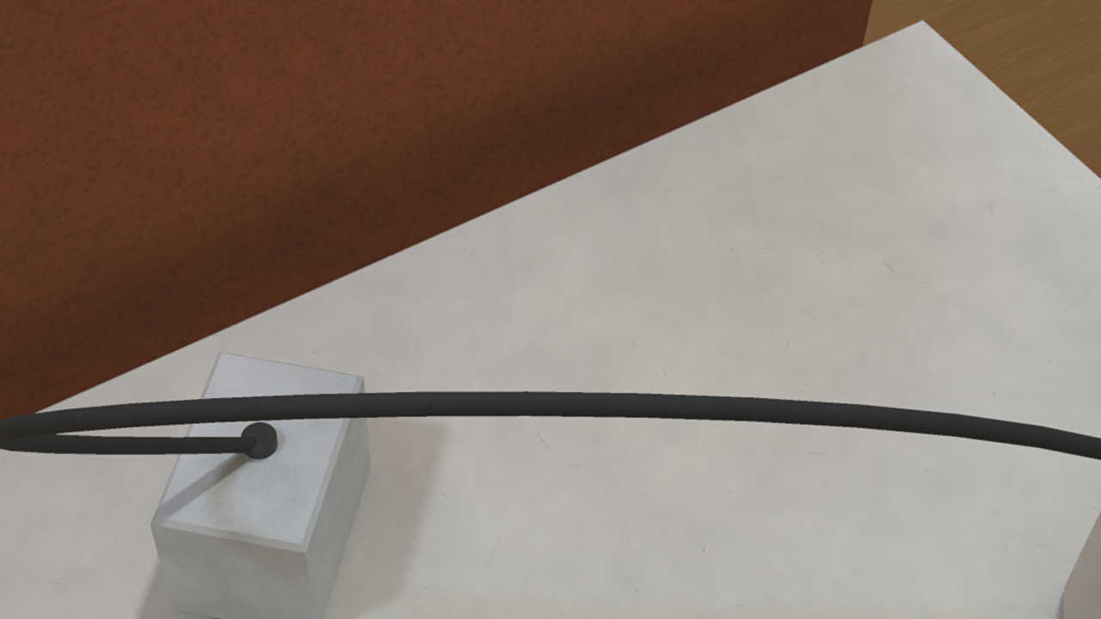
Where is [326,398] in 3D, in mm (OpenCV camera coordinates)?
(-53, 21, 429)

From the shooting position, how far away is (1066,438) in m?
0.48

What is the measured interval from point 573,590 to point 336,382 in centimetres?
12.0

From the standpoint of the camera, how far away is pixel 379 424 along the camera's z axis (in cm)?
73.4

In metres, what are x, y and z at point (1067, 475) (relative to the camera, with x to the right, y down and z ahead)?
(0.208, 0.067, 0.728)

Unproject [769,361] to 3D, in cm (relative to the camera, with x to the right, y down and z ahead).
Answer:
(9.2, 2.2, 76.1)

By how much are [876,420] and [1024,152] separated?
430 mm

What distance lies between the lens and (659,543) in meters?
0.70

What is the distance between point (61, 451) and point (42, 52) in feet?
0.61

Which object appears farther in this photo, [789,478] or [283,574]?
[789,478]

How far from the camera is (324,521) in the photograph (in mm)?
647

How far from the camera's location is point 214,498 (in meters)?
0.64

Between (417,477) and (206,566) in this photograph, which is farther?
(417,477)

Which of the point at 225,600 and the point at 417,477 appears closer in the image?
the point at 225,600

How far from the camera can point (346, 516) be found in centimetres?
68.5

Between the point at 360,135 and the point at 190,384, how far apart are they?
13.7 centimetres

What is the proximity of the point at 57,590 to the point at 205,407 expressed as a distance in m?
0.28

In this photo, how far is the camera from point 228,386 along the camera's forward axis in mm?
666

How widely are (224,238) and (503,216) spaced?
0.12 m

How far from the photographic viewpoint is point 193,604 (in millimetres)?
668

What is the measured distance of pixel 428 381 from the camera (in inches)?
29.47
